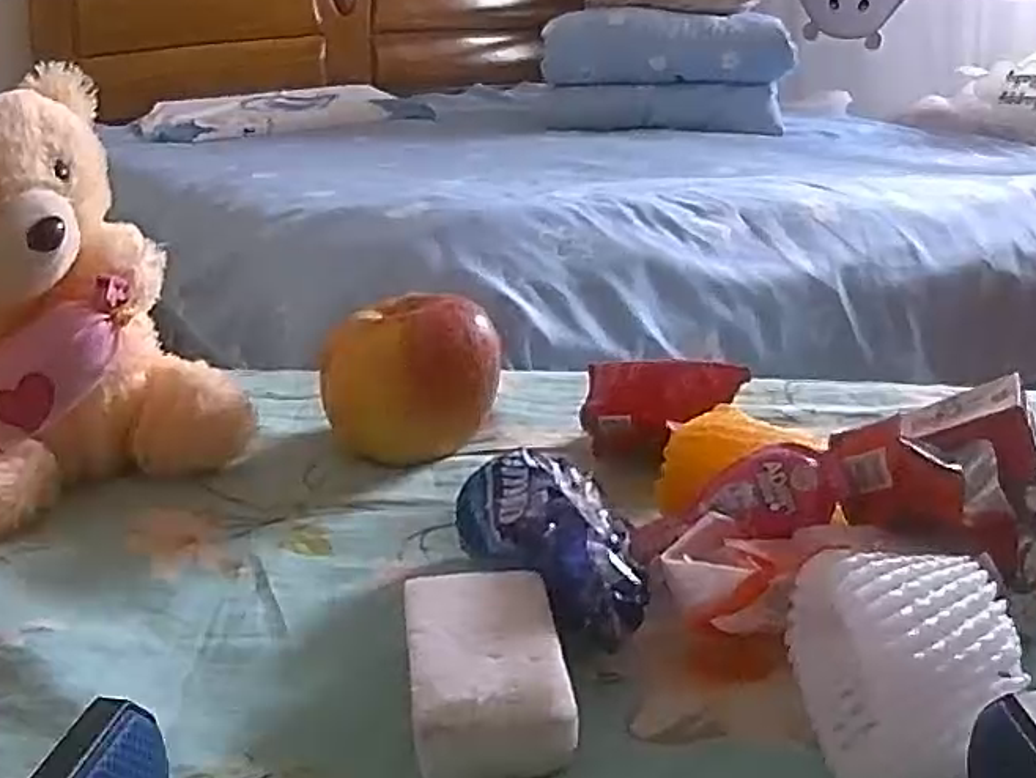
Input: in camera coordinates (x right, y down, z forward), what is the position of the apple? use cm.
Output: (-7.6, -1.6, 44.2)
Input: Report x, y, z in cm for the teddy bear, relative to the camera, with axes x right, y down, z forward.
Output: (-22.8, -5.0, 36.3)
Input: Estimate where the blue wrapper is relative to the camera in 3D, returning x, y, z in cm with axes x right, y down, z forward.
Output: (-0.9, 4.2, 33.5)
